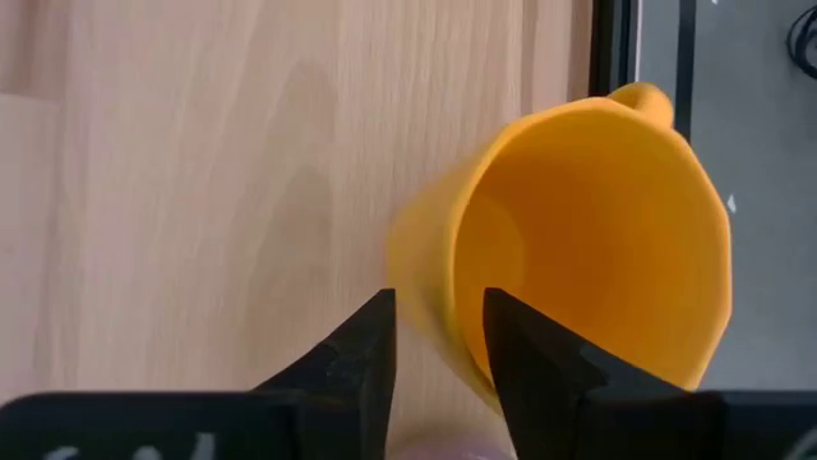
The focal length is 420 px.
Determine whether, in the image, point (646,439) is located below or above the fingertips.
Below
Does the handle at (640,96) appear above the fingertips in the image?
Yes
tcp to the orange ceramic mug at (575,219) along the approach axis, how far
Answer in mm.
51 millimeters
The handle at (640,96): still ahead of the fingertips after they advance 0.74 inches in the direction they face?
Yes
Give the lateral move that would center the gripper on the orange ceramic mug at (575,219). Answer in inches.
Right: 2.1 inches
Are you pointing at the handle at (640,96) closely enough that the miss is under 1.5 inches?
No
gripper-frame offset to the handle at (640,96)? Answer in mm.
Right: 62 millimeters, up: 50 millimeters and forward: 39 millimeters
